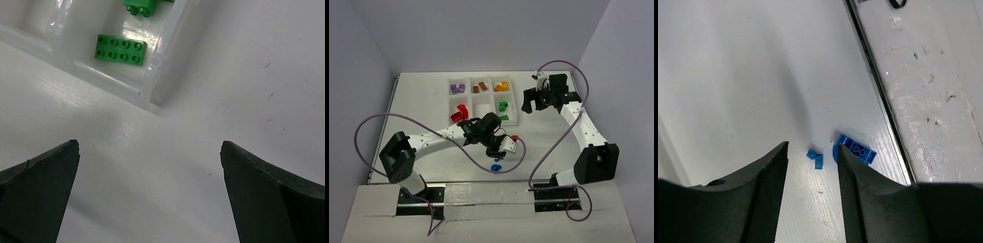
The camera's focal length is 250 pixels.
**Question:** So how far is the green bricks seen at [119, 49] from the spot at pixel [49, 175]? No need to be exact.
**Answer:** Approximately 24 centimeters.

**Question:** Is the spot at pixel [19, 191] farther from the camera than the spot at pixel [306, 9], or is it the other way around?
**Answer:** The spot at pixel [306, 9].

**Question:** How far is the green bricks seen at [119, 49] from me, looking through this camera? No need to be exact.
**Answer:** Approximately 32 centimeters.

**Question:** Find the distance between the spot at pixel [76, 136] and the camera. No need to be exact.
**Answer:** Approximately 35 centimeters.

